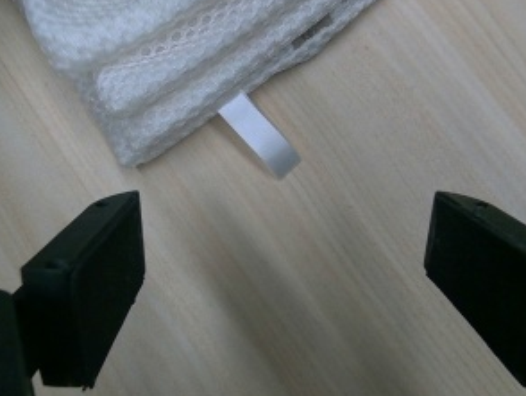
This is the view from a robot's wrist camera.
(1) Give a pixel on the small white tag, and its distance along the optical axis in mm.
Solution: <258, 137>, 132 mm
